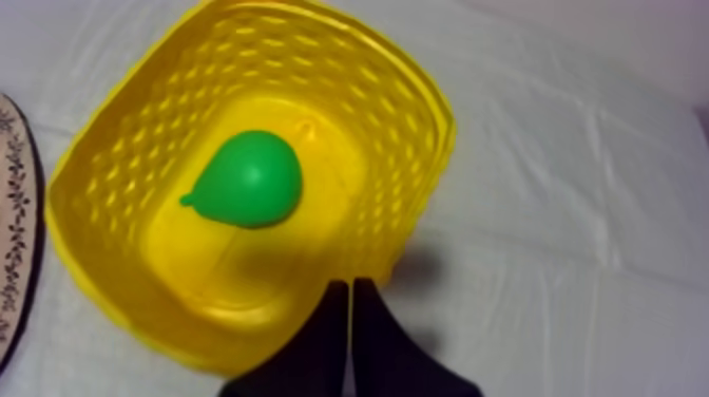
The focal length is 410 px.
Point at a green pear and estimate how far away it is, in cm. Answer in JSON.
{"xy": [249, 180], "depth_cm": 25.6}
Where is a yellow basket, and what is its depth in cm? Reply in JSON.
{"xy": [116, 169], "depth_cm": 21.5}
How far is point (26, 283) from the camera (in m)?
0.22
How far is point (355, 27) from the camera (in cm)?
23.2
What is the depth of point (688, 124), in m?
0.44
